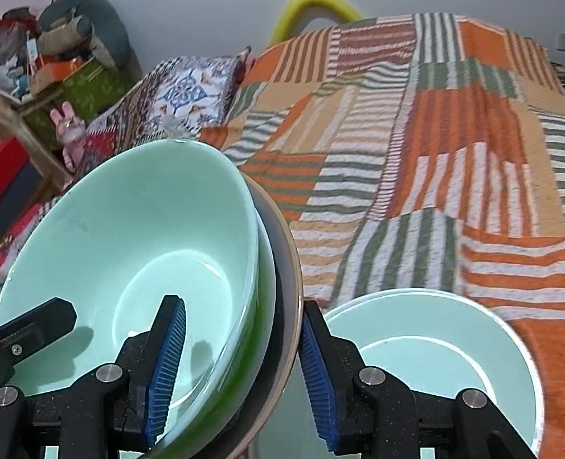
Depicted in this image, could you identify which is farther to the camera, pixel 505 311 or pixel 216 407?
pixel 505 311

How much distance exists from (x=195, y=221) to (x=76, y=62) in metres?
1.627

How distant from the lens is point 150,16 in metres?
1.384

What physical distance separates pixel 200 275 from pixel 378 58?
2.185 feet

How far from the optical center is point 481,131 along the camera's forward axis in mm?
357

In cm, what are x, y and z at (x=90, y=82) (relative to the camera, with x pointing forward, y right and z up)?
(132.5, -85.1, 67.2)

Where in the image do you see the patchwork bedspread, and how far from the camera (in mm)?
[446, 142], 385 mm

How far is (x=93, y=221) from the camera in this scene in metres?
0.165

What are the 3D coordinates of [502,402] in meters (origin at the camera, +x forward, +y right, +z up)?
(0.175, 0.146, -0.110)

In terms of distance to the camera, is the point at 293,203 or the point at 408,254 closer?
the point at 408,254

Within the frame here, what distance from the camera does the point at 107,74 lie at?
1.410 metres

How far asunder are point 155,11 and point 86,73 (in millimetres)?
449

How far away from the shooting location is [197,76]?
784 mm

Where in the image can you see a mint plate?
(425, 363)

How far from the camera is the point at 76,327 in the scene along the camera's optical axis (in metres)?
0.156

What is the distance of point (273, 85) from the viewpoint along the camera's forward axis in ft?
2.353

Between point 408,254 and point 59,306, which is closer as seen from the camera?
point 59,306

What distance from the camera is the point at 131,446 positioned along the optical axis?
6.1 centimetres

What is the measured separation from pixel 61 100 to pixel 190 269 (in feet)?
5.053
